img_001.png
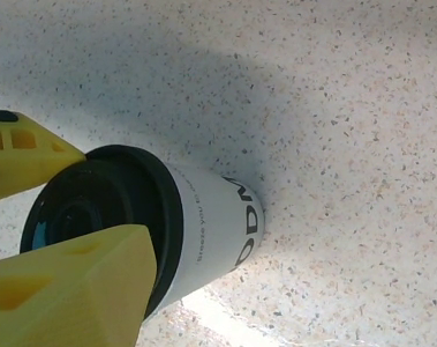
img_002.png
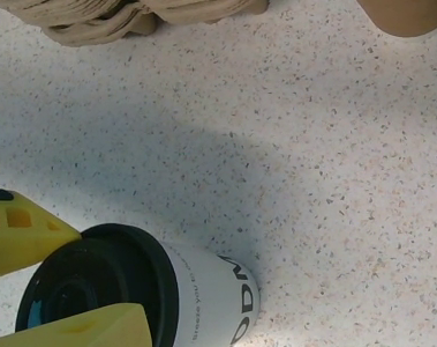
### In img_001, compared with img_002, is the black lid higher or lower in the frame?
higher

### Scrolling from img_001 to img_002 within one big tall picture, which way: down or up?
up

